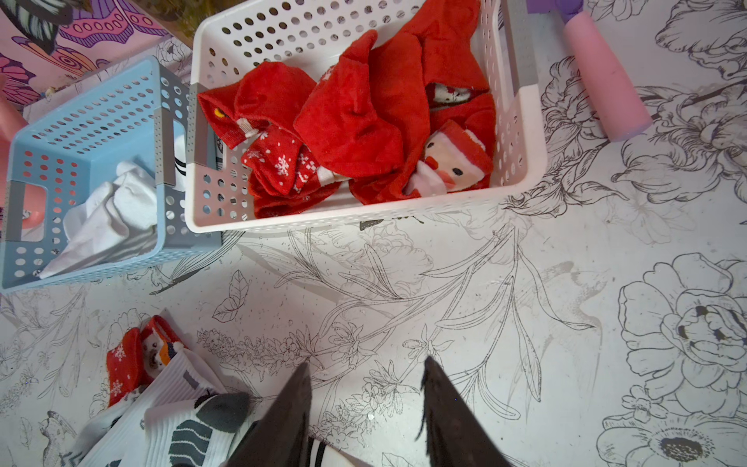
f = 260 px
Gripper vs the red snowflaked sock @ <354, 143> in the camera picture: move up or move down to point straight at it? The answer is up.
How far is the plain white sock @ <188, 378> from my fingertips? Close to 31.6 centimeters.
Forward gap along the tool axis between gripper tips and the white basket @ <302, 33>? Looks like 27.8 centimeters.
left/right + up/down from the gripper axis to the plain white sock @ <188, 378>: Go 20.9 centimeters left and 19.4 centimeters down.
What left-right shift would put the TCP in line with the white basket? Looks like 7.2 centimeters left.
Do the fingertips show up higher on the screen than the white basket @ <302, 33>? No.
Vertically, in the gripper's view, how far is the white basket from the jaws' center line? Moving 13.7 centimeters up aligns it.
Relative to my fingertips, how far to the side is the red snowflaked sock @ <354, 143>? Estimate: 1.1 centimeters left.
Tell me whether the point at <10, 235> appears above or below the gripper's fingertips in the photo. In the photo, the point at <10, 235> is above the gripper's fingertips.
